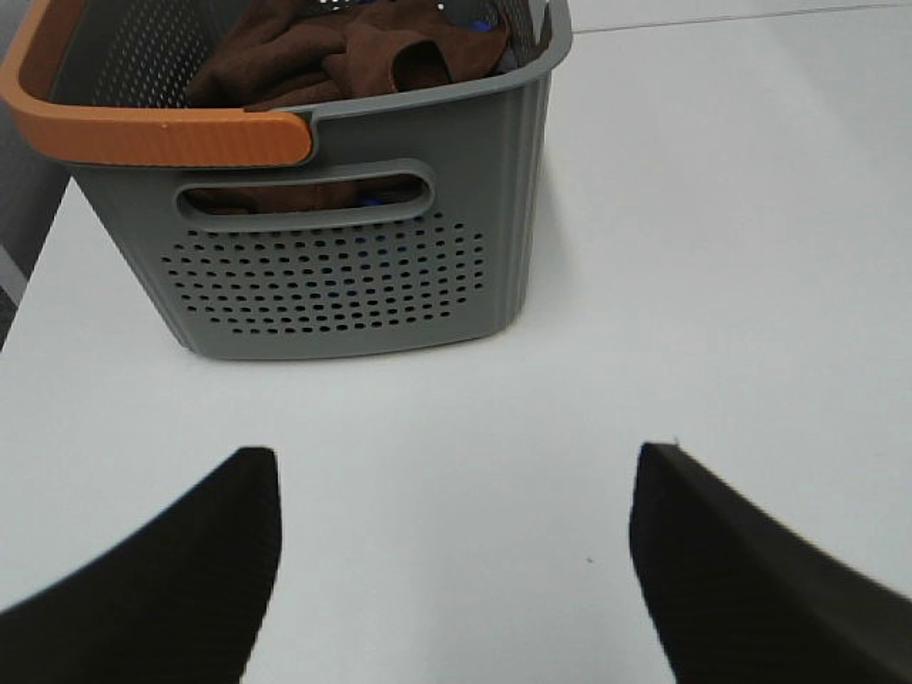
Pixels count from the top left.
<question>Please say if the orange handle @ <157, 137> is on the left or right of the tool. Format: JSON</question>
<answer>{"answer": "left"}</answer>
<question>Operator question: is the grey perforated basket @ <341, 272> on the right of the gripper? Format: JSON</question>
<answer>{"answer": false}</answer>
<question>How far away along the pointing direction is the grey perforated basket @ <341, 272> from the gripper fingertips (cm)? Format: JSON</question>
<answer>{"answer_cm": 26.1}</answer>
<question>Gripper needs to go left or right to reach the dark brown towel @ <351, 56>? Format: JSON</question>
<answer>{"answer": "left"}</answer>
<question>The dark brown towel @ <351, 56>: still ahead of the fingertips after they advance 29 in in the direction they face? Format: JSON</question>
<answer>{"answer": false}</answer>
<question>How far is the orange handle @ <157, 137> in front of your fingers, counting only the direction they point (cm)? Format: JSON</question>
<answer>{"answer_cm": 20.6}</answer>
